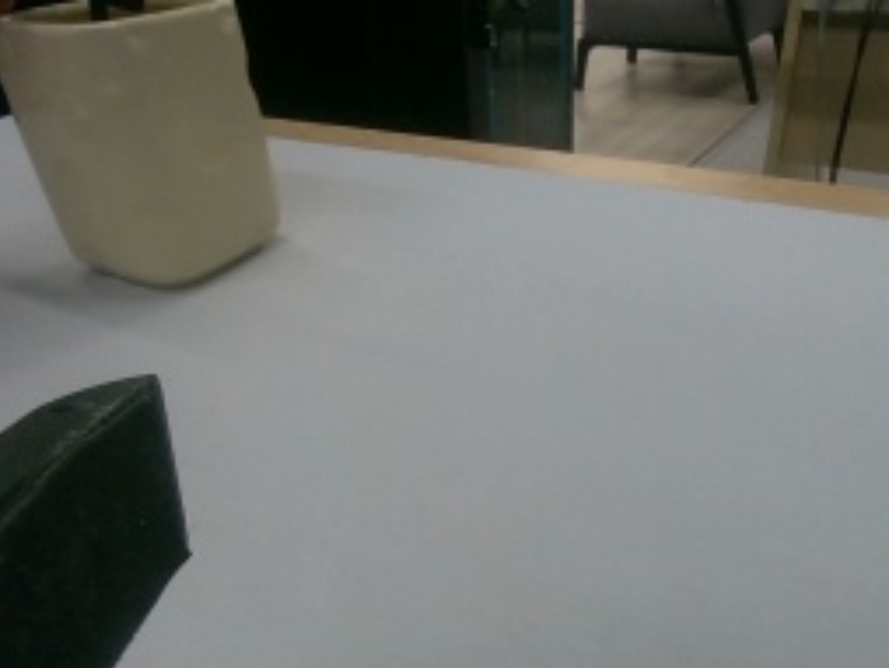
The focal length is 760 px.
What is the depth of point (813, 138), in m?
1.45
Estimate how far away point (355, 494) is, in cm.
22.5
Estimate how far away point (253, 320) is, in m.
0.32
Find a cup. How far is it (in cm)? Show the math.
Location: (134, 113)
Opposite edges: (36, 164), (257, 109)
Apparent size = sqrt((257 - 36)**2 + (164 - 109)**2) = 228 px
Physical size ~ 9.5 cm
Distance = focal length * physical size / apparent size = 760 * 9.5 / 228 = 31.7 cm
